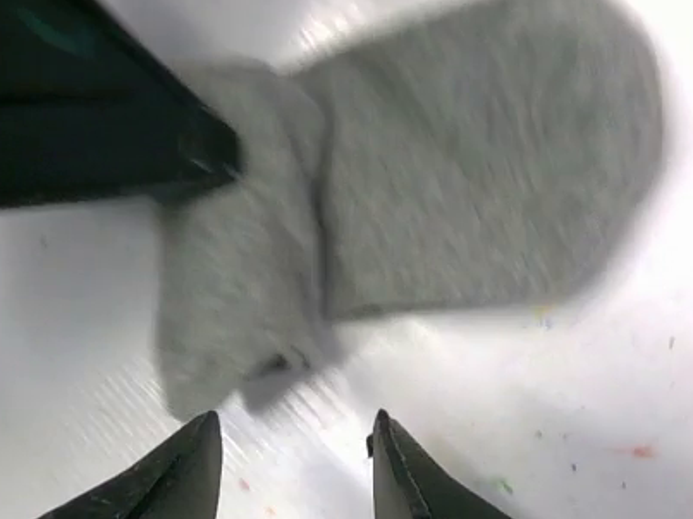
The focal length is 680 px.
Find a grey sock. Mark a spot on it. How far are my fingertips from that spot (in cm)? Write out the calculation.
Where the fingertips would meet: pixel (294, 434), depth: about 14.9 cm
Grey sock: pixel (466, 157), depth: about 18.3 cm
Ahead = object depth - fingertip depth = 18.3 - 14.9 = 3.4 cm
Right of the fingertips: about 4.6 cm
Down from the fingertips: about -7.1 cm
Straight-line distance = sqrt(ahead^2 + right^2 + down^2) = sqrt(3.4^2 + 4.6^2 + (-7.1)^2) = 9.1 cm
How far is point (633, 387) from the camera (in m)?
0.180
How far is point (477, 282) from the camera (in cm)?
18.9
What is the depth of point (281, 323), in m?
0.169
